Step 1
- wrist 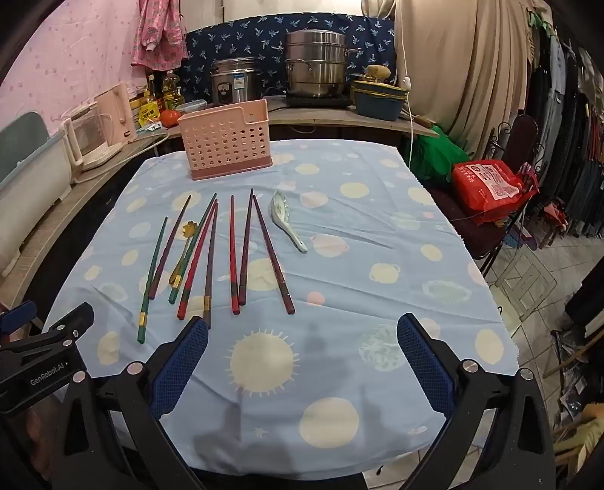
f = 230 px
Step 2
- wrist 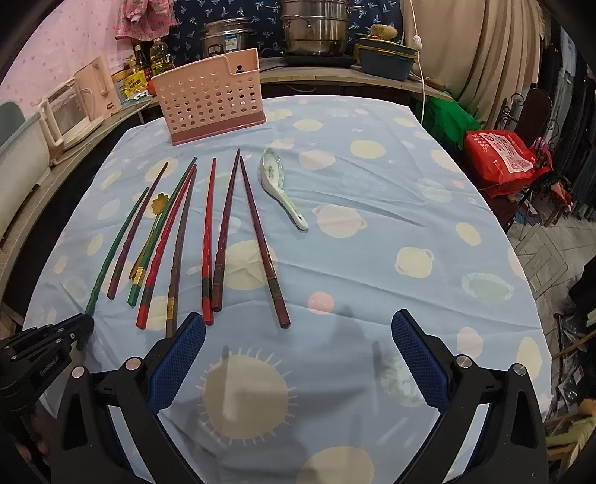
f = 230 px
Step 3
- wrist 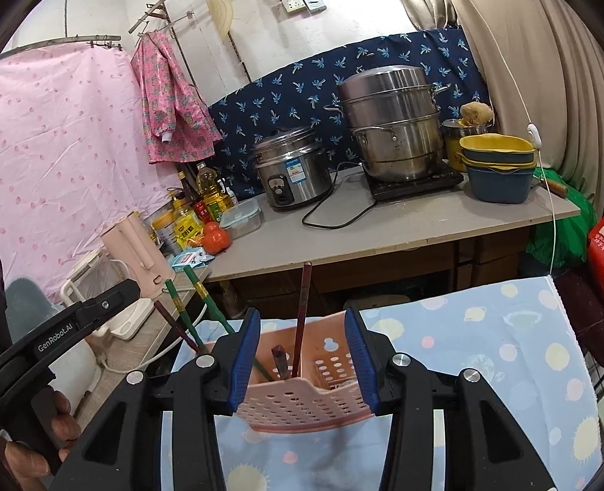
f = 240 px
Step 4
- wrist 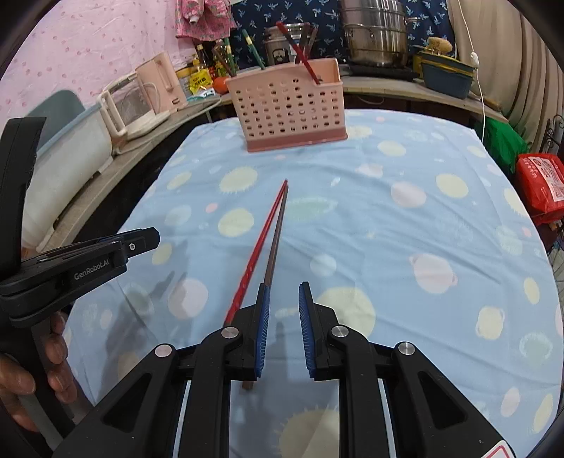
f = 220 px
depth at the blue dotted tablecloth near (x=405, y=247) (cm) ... 19.1
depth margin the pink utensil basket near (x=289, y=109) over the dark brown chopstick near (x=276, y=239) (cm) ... 8.1
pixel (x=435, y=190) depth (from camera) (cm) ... 23.0
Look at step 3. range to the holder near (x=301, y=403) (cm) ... 21.3
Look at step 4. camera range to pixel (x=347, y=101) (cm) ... 62.4
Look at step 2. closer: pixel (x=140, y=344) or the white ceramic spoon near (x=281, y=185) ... pixel (x=140, y=344)
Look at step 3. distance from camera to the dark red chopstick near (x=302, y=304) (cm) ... 21.7
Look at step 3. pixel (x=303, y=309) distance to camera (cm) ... 21.8
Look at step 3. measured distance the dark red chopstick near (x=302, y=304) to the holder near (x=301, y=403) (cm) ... 10.8
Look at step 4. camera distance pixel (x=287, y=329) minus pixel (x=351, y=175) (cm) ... -10.8
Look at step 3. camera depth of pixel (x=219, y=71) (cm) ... 92.9
